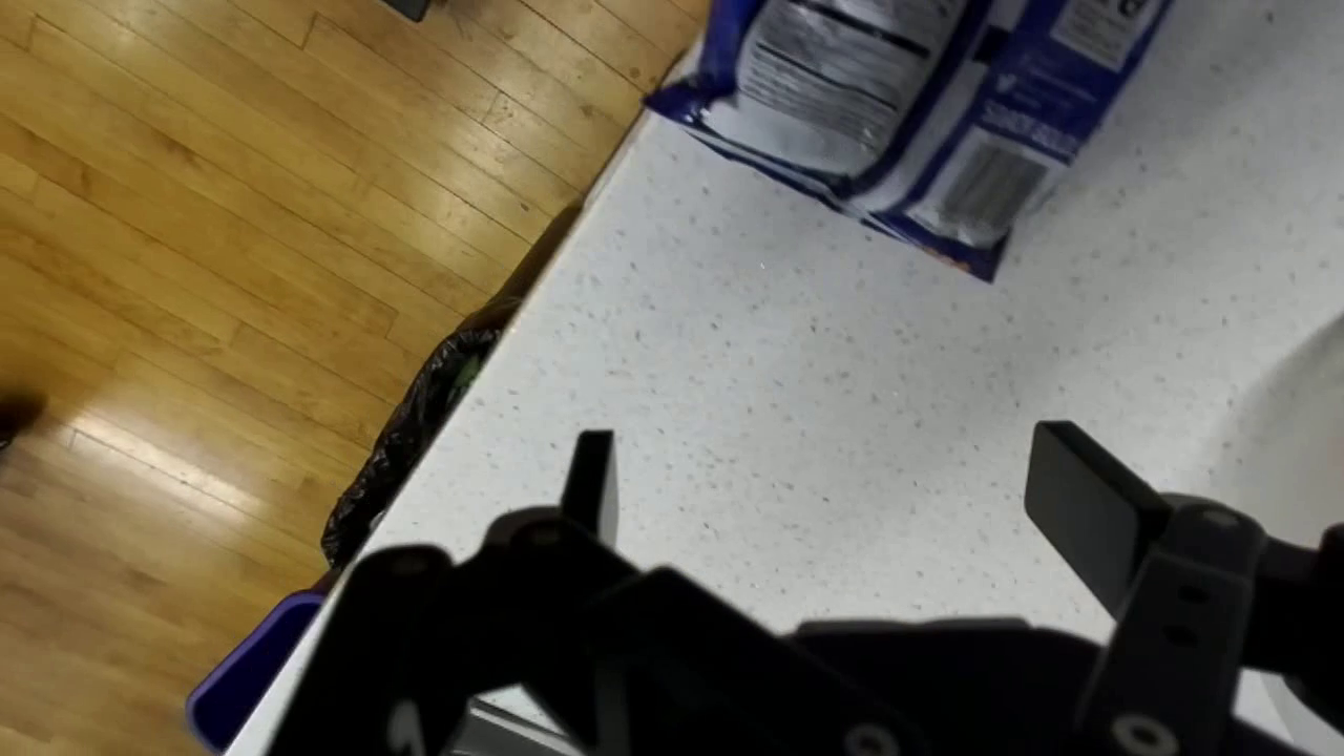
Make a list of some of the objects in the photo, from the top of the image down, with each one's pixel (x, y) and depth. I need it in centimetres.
- blue snack bag: [935, 125], 21.6 cm
- black trash bag: [446, 376], 73.8 cm
- purple plastic bin: [219, 706], 94.2 cm

